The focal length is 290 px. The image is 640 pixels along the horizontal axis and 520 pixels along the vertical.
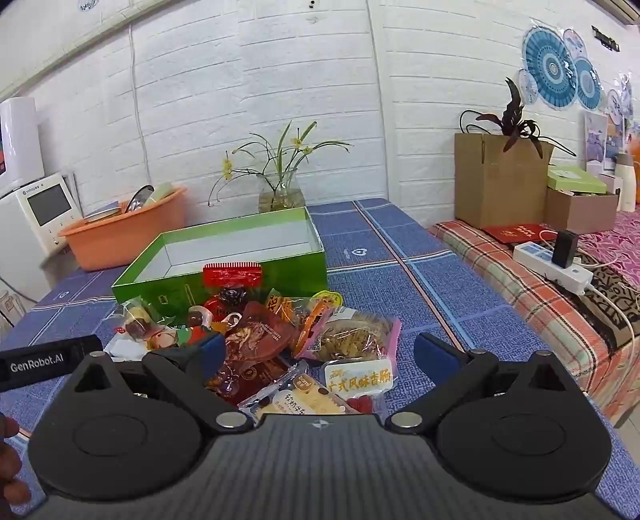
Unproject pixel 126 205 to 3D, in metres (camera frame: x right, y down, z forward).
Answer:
(-0.564, -0.157, 0.722)

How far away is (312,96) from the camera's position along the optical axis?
0.685 m

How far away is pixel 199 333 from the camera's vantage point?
0.256 m

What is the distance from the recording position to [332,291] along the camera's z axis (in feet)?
1.270

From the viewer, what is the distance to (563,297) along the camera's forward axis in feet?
1.309

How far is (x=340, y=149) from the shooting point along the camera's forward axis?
2.459ft

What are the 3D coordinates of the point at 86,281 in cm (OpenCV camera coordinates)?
(-53.2, 5.0, 52.0)

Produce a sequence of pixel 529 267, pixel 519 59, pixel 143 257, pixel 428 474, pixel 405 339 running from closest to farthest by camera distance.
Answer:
pixel 428 474 < pixel 405 339 < pixel 143 257 < pixel 529 267 < pixel 519 59

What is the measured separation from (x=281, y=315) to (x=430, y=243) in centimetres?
32.4

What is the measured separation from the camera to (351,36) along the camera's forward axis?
24.37 inches

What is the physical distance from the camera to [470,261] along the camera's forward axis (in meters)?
0.622

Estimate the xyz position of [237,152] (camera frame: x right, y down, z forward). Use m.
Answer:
(-0.219, -0.282, 0.727)

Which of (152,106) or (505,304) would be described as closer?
(505,304)

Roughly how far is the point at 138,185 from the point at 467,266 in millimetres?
843

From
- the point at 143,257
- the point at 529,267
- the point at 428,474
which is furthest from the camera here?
the point at 529,267

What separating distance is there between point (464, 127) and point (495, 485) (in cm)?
90.7

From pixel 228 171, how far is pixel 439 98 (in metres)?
0.603

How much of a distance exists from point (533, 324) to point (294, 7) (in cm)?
89.5

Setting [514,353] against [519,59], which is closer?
[514,353]

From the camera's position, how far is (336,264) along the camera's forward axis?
0.461 metres

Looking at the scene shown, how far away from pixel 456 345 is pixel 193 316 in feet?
0.950

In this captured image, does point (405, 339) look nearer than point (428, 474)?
No

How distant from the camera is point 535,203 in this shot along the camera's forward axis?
26.77 inches
